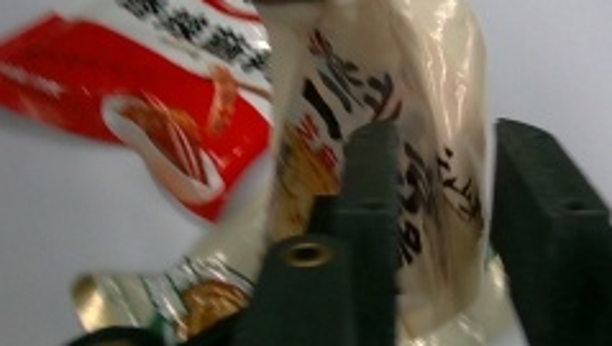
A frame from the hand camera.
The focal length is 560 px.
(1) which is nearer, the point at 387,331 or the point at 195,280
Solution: The point at 387,331.
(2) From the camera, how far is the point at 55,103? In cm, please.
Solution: 29.7 centimetres.
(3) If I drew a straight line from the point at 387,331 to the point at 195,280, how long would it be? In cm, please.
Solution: 18.1 centimetres.
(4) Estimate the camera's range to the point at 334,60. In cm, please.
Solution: 12.3 centimetres.
